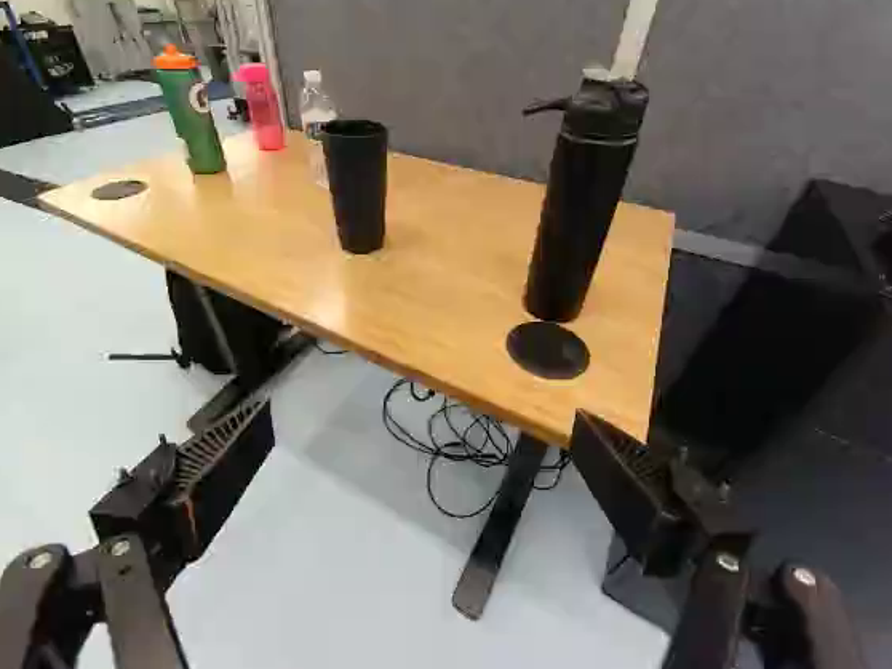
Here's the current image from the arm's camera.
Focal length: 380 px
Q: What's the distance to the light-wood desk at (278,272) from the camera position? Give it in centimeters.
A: 53.8 centimeters
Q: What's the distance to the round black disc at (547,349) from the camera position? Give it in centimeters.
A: 43.2 centimeters
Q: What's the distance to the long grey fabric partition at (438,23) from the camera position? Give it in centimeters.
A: 76.0 centimeters
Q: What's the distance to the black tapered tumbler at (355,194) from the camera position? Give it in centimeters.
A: 51.8 centimeters
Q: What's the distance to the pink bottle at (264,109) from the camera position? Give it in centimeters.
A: 86.3 centimeters
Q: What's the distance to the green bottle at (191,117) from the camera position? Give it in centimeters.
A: 71.7 centimeters
